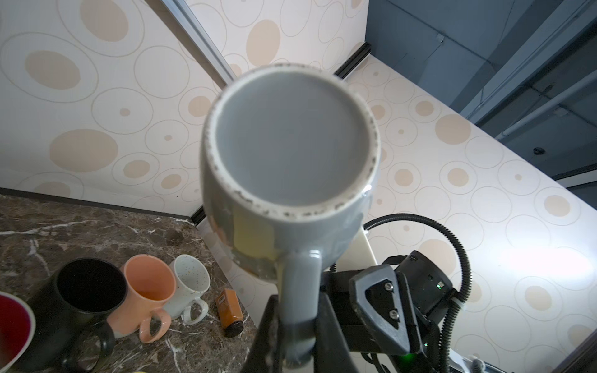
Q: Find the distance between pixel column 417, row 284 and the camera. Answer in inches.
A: about 10.1 in
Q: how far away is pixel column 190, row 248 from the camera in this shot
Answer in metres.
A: about 0.653 m
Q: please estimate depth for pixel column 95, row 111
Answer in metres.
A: about 0.402 m
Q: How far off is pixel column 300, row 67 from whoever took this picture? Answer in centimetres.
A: about 6.7 cm
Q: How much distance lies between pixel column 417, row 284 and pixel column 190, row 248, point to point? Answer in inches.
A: about 24.7 in
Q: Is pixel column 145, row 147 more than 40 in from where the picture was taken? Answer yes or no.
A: no
